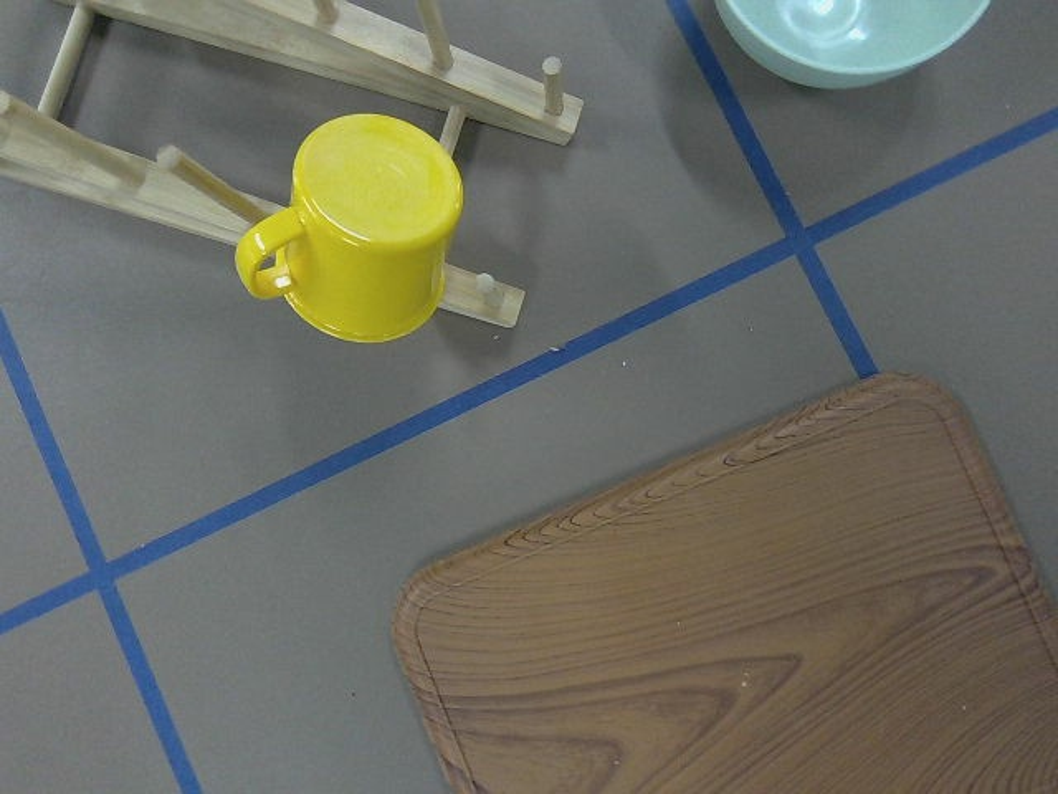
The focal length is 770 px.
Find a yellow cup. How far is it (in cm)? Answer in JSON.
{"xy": [357, 243], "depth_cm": 28.7}
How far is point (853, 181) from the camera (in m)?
0.395
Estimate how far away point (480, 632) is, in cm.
37.6
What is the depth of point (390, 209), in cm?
29.4
